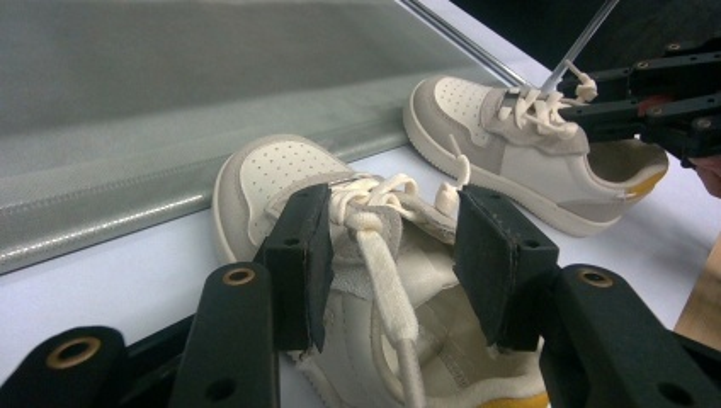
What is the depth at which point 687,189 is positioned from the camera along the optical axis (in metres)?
0.358

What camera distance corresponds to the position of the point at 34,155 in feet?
0.561

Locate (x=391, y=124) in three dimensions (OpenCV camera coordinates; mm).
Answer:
(23, -59, 276)

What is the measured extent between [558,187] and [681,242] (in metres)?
0.156

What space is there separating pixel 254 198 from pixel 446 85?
0.526 ft

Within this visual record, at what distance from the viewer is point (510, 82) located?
40.5cm

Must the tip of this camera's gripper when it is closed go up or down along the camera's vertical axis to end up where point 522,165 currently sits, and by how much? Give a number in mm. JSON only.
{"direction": "up", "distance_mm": 32}

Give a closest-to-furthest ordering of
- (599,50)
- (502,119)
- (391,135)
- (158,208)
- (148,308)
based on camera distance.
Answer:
(148,308), (158,208), (502,119), (391,135), (599,50)

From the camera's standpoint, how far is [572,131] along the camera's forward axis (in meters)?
0.206

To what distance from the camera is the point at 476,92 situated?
245 millimetres

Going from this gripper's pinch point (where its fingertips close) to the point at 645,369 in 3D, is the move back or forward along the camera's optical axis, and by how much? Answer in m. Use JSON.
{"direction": "back", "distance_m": 0.064}

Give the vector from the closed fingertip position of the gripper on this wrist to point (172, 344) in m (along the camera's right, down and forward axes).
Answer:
(-0.043, 0.017, -0.049)

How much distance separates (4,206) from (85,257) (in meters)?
0.039

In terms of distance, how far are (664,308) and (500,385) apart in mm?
223

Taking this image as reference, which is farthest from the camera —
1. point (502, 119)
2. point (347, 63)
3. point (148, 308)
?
point (347, 63)

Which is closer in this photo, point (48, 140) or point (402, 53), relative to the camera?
point (48, 140)

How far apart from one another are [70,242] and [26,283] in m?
0.020

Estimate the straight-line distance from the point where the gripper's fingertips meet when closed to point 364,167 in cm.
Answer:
13.0

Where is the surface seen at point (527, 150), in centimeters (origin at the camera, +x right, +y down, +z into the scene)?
(10.1, -3.3, 22.3)

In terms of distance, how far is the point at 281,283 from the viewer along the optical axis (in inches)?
2.92

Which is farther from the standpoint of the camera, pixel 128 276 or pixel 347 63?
pixel 347 63

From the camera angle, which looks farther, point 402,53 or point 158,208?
point 402,53

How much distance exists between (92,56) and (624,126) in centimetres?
32.2

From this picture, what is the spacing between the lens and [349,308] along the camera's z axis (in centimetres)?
9.2

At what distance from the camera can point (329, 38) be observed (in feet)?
1.116

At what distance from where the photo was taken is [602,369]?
0.173 ft

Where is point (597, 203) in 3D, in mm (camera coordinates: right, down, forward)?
(142, -1, 220)
